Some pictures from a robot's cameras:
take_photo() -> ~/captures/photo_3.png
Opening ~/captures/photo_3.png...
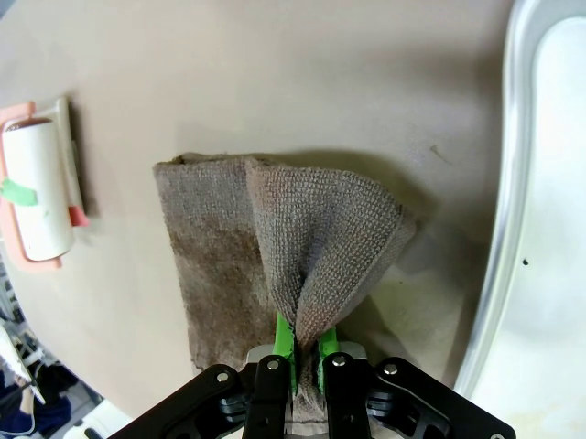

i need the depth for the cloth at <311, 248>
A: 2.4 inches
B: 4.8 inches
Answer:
B
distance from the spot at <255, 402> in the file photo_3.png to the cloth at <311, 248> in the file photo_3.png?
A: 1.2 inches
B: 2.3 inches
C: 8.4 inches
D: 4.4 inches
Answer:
B
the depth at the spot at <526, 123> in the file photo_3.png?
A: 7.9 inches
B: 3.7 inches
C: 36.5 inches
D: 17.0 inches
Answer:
B
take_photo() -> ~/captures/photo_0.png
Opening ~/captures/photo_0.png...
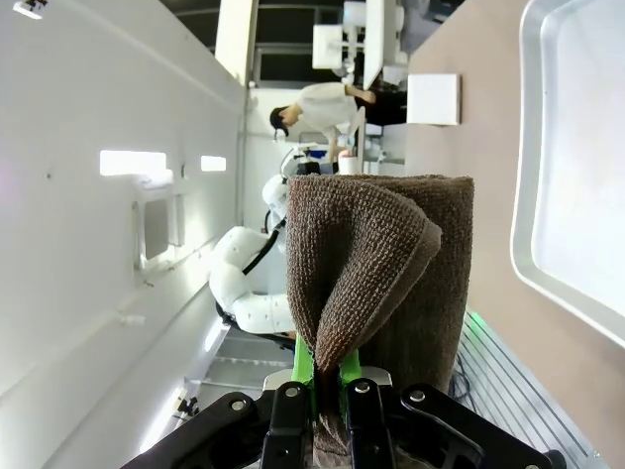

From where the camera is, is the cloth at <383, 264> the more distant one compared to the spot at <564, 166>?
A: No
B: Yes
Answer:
A
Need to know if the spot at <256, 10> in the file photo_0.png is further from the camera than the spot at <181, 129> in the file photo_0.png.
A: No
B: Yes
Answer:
B
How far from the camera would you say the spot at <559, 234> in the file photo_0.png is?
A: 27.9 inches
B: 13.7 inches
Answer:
B
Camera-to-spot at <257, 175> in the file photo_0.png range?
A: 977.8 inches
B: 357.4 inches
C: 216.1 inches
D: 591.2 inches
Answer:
C
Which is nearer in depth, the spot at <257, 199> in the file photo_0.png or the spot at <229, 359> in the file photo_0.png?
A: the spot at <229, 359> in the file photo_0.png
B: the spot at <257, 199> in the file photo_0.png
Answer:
A
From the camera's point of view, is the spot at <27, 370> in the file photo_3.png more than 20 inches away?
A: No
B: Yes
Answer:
B
